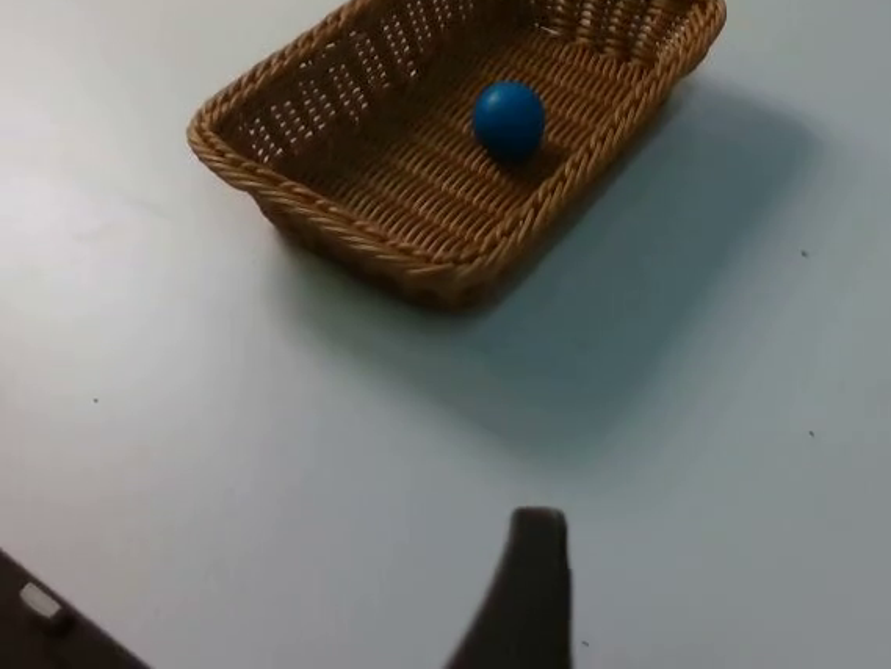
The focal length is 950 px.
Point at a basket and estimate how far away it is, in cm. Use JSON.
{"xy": [346, 132], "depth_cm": 58.6}
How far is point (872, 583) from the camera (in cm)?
41.4
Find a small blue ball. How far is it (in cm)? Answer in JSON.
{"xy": [509, 119], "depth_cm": 54.4}
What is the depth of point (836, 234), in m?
0.55
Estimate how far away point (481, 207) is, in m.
0.55
